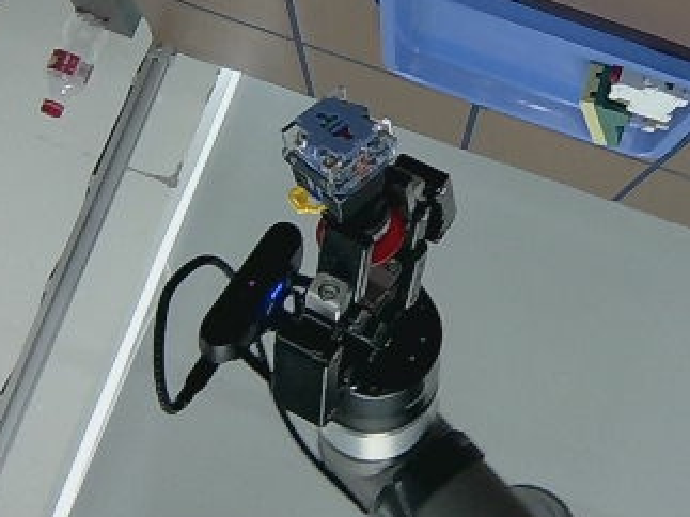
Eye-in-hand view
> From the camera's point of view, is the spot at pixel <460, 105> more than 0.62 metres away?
yep
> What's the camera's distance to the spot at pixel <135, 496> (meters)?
~2.51 metres
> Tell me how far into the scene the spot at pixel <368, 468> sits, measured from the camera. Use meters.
~0.61 metres
